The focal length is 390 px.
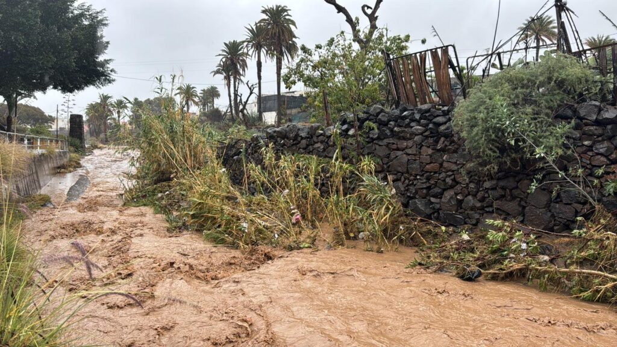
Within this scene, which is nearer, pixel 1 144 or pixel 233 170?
pixel 1 144

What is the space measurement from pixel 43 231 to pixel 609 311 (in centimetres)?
670

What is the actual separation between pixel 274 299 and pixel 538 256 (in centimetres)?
253

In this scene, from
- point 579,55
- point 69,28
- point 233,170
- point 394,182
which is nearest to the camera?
point 579,55

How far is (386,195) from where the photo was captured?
5199 mm

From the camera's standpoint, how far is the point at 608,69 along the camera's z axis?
4.56 metres

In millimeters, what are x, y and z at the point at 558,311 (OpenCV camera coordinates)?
(1901, 1053, 2932)

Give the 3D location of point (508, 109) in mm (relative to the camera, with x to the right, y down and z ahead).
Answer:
(2332, -749, 4496)

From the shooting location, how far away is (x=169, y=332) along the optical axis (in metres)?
2.75

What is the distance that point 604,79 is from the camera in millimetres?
4480

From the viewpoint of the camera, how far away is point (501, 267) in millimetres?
3705

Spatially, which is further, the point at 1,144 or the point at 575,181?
the point at 1,144

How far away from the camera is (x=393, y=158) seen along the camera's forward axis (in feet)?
20.0

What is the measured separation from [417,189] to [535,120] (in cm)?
186

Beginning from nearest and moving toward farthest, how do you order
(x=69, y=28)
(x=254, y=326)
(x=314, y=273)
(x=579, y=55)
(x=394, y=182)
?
(x=254, y=326)
(x=314, y=273)
(x=579, y=55)
(x=394, y=182)
(x=69, y=28)

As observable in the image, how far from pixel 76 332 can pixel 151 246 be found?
2.59m

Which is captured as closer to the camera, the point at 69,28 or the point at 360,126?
the point at 360,126

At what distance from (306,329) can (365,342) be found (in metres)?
0.44

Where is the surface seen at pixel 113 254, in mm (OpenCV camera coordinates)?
(-2404, 999, 4750)

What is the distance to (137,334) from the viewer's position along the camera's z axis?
8.97 ft

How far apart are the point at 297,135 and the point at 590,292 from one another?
17.5 feet

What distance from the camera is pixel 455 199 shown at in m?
5.39

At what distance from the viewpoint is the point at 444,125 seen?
5.48m
